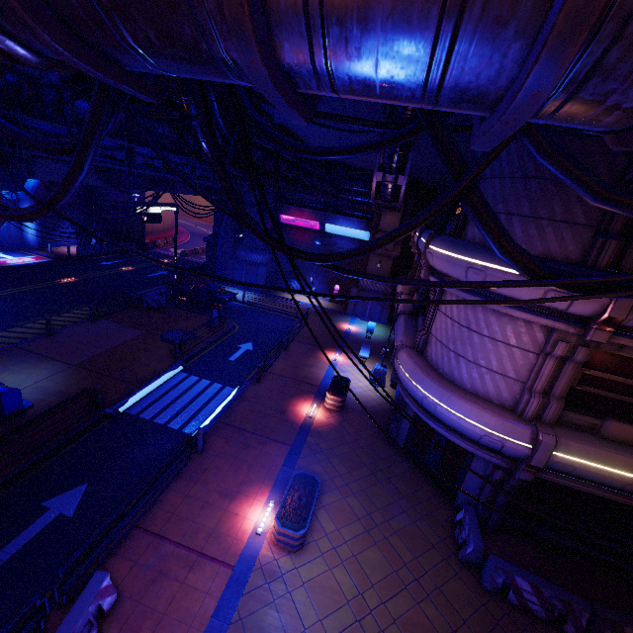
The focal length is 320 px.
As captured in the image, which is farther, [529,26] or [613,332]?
[613,332]

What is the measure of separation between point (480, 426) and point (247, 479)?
8.12 metres

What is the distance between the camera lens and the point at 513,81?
1.78 metres

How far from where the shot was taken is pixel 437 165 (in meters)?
17.4

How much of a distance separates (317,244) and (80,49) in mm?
31443

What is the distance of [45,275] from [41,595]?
89.8 ft

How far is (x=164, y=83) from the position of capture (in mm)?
3057

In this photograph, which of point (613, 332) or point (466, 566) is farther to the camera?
point (466, 566)

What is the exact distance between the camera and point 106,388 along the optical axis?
1470 cm

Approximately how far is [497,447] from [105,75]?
38.4ft

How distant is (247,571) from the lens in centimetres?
870

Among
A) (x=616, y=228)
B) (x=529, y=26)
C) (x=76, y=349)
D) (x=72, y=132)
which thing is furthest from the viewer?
(x=76, y=349)

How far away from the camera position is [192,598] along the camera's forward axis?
26.0ft

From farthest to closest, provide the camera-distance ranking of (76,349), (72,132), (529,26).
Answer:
(76,349), (72,132), (529,26)

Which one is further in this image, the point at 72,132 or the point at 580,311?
the point at 72,132

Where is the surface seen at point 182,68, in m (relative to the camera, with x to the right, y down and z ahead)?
(-1.03, -1.90, 2.43)

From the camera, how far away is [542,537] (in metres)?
11.0

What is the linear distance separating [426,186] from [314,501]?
27.9 metres

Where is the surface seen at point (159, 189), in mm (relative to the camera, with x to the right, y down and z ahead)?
(-10765, -8728, 21734)

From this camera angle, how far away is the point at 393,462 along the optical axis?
532 inches

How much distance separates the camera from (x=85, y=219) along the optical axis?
3725cm

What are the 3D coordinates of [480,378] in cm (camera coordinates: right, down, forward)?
(539, 204, 1043)

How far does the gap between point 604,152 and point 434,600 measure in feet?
41.4
